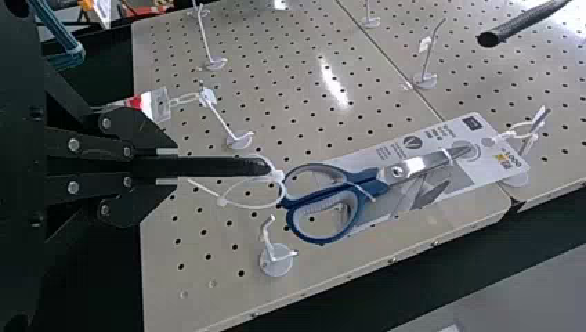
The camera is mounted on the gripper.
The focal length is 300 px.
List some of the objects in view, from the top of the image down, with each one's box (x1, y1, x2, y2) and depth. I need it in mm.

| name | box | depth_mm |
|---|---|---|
| white hook | [362, 0, 381, 29] | 533 |
| white hook | [193, 1, 228, 71] | 495 |
| white hook | [413, 18, 446, 89] | 436 |
| white hook | [199, 82, 254, 151] | 397 |
| scissors packaging card | [325, 113, 529, 235] | 256 |
| blue scissors | [281, 147, 471, 245] | 243 |
| white hook | [260, 214, 299, 277] | 300 |

